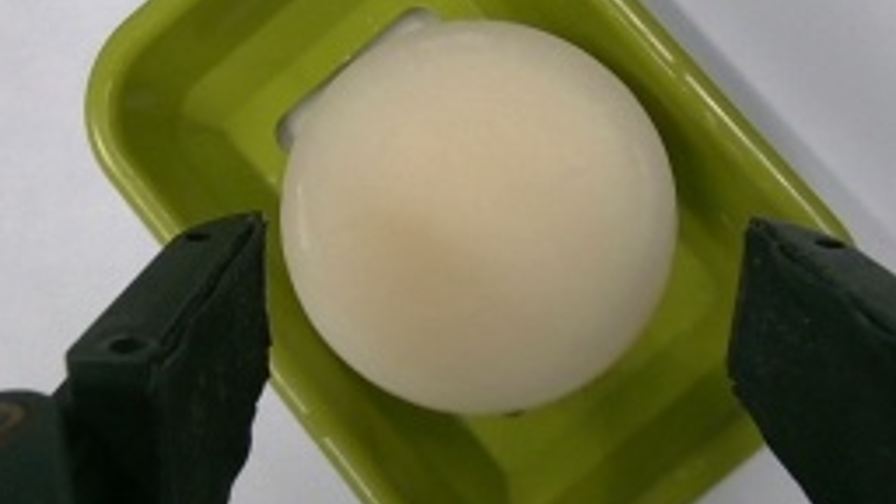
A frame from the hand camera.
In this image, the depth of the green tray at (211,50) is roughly 14.8cm.
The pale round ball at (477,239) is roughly 6.2cm across.
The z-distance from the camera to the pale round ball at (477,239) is 11.4cm.
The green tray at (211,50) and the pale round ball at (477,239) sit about 6.9cm from each other.
